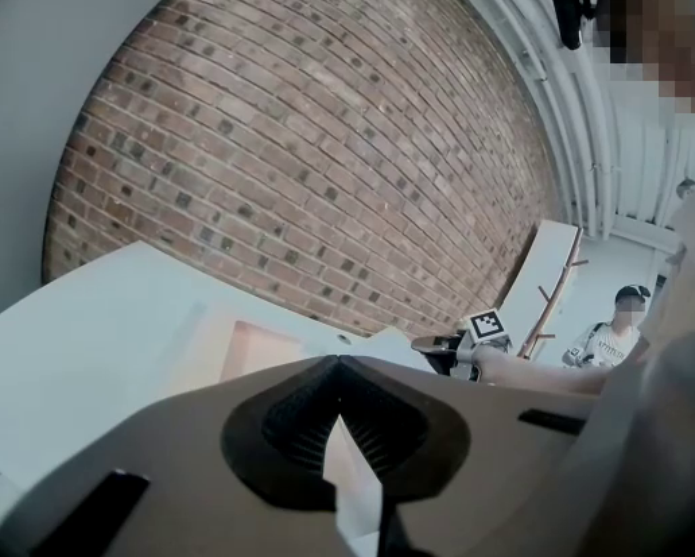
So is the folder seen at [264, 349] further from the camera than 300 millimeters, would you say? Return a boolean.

True

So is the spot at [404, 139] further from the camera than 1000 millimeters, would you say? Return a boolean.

False

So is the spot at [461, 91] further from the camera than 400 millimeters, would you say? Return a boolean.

True

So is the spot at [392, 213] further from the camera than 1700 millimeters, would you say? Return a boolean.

False

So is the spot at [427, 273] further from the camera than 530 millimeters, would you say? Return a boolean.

True

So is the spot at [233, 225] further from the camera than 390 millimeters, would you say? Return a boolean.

True

